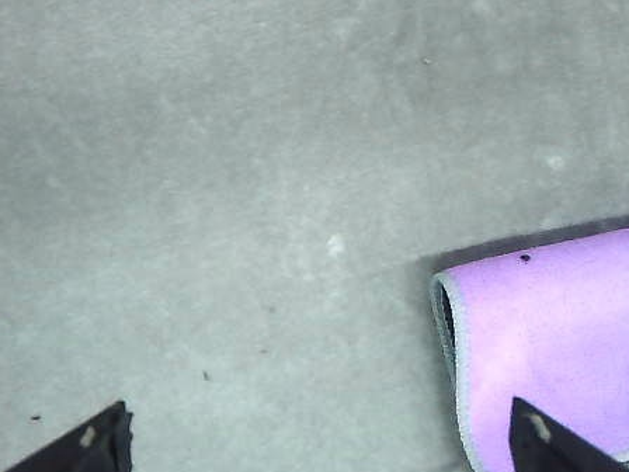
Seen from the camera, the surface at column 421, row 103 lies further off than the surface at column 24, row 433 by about 2.0 inches.
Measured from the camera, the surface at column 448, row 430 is 12.4 inches away.
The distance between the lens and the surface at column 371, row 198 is 12.5 inches.
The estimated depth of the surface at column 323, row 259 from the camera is 12.2 inches.
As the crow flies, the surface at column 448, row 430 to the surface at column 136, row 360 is 6.1 inches.
